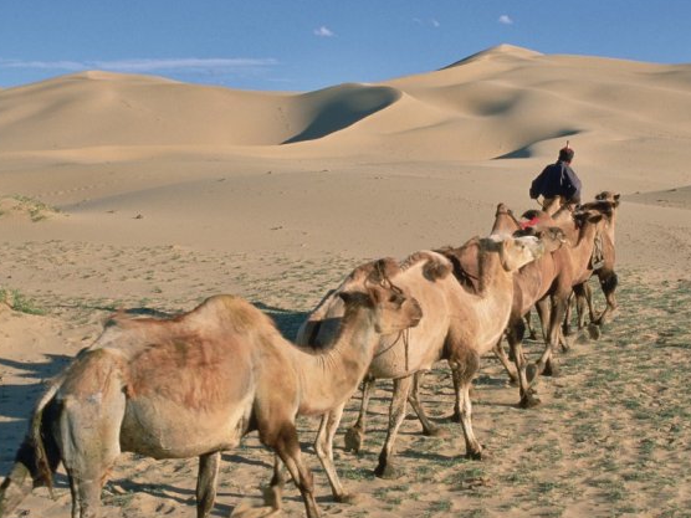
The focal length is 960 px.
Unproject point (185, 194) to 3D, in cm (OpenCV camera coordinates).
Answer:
(-508, -206, 3073)

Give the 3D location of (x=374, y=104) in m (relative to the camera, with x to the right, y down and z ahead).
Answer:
(2.35, -12.39, 77.08)

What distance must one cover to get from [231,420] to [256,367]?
36 centimetres

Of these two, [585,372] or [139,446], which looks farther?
[585,372]

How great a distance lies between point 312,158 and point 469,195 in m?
22.5

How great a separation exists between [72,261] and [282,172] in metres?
17.0

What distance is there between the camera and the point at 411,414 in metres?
9.70

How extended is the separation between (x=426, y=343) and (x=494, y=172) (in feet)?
98.6

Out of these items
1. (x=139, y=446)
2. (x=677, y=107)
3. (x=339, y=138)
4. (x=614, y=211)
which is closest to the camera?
(x=139, y=446)

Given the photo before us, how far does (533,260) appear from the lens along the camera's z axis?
869 cm

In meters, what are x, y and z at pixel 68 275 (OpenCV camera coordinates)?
(-5.25, 0.30, 18.42)

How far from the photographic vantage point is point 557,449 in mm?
8266

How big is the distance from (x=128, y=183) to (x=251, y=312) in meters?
33.0

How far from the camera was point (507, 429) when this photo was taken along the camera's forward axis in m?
8.95

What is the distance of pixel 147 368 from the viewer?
548 centimetres

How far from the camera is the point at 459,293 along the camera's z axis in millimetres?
8210

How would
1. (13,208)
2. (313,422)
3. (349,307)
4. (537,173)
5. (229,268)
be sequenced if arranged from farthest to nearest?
1. (537,173)
2. (13,208)
3. (229,268)
4. (313,422)
5. (349,307)

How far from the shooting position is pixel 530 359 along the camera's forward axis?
11746mm

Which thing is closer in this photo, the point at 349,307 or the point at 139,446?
the point at 139,446

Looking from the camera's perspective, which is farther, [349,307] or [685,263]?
[685,263]

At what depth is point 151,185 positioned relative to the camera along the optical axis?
121ft

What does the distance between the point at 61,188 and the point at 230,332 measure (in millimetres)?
34554

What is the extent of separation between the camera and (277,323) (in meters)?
13.5
